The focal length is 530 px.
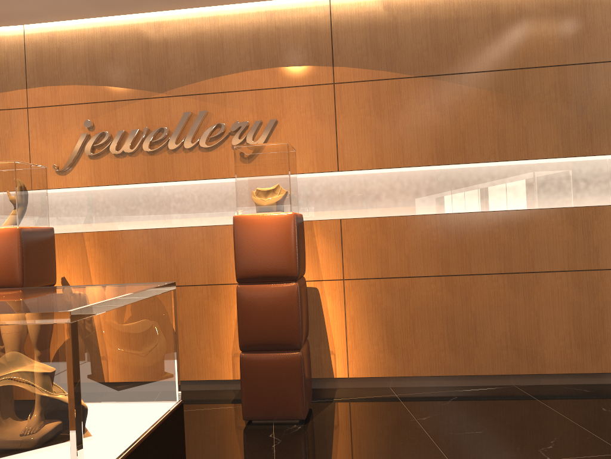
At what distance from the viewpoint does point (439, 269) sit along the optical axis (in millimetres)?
4400

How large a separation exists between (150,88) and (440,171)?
262cm

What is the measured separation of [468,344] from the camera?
4.38m

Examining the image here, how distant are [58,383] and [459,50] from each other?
416 cm

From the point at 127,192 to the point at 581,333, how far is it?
13.1 ft

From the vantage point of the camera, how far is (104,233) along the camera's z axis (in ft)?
15.5

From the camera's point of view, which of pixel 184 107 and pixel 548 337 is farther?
pixel 184 107

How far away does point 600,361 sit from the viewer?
426cm

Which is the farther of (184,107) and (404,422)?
(184,107)

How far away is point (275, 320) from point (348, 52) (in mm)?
2341

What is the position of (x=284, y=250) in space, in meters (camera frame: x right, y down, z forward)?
(-0.14, 0.15, 3.72)

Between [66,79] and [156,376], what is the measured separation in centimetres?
411

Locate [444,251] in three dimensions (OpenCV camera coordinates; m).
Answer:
(1.15, 0.19, 4.39)

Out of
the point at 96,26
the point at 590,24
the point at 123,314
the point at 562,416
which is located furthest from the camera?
the point at 96,26

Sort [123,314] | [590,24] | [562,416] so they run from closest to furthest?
1. [123,314]
2. [562,416]
3. [590,24]

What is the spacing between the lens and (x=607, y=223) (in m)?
4.25

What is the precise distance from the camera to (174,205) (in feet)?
15.3

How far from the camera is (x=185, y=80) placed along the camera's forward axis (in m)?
4.64

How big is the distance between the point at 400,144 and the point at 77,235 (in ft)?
9.70

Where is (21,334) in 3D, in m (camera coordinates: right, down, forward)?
(-0.58, 0.21, 1.08)

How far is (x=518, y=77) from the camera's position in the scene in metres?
4.33

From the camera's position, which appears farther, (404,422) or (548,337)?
(548,337)

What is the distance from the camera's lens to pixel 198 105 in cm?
462
